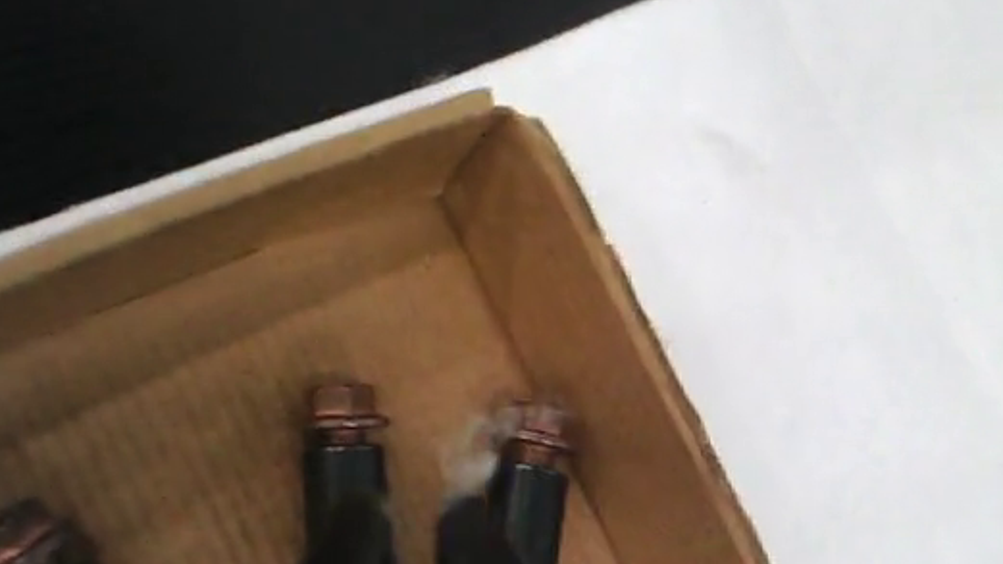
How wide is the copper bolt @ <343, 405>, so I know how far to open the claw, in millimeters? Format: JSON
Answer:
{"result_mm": 15}
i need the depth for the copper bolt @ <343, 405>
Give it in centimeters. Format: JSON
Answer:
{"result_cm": 21.1}
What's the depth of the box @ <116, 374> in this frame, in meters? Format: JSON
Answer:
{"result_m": 0.204}
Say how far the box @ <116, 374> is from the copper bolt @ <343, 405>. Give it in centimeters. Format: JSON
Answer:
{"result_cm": 4.9}
